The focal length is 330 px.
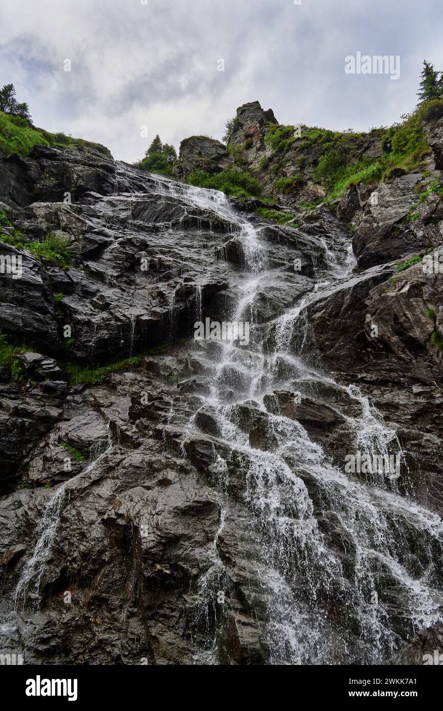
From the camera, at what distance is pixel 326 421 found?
10117mm

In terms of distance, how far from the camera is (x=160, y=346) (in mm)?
15133

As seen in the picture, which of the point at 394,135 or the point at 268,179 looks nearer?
the point at 394,135

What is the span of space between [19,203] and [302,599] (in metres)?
25.5

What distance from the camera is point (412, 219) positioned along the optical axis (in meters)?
15.1

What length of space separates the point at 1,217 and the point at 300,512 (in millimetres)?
18870

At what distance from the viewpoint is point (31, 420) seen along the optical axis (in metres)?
10.4

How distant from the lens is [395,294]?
38.8 feet

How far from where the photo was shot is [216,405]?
1154cm

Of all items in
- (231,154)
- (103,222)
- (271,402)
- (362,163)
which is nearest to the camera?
(271,402)

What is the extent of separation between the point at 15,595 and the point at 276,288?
49.0 ft

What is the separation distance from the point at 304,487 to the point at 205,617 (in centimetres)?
353

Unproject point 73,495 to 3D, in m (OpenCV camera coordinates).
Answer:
(-3.95, 3.76, 8.79)

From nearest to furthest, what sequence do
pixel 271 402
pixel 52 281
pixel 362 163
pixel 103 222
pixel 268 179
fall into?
pixel 271 402 < pixel 52 281 < pixel 103 222 < pixel 362 163 < pixel 268 179

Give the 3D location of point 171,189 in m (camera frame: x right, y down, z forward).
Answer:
(-4.75, -15.71, 30.97)

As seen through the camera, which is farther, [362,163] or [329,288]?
[362,163]

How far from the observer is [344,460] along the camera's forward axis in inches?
368

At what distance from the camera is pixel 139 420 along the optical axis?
10.7 m

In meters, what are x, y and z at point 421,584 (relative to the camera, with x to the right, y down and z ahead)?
(4.06, 4.65, 6.67)

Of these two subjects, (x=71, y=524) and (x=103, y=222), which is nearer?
(x=71, y=524)

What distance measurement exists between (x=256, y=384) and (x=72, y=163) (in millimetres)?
24225

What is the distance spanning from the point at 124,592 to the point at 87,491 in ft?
8.92
